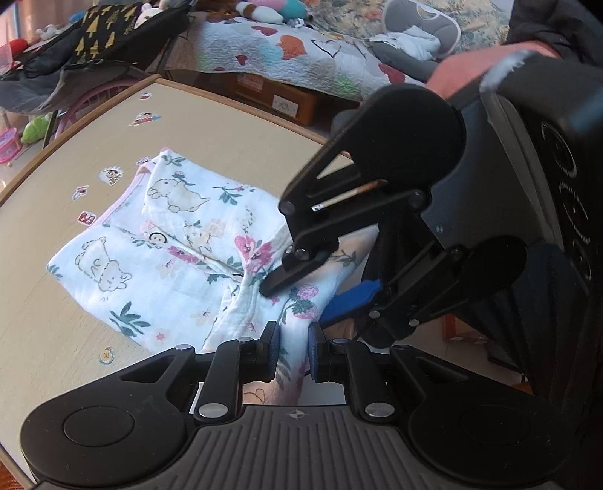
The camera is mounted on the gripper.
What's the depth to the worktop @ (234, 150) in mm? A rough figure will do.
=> 285
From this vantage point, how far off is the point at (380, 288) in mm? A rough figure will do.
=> 141
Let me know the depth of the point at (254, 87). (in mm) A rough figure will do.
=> 1036
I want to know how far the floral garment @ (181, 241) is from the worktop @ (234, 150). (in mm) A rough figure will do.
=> 139
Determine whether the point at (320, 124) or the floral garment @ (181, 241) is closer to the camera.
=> floral garment @ (181, 241)
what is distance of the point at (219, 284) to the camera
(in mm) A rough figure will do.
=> 185
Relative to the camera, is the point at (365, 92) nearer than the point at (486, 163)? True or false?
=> false
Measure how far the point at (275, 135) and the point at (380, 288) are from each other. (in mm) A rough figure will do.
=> 250
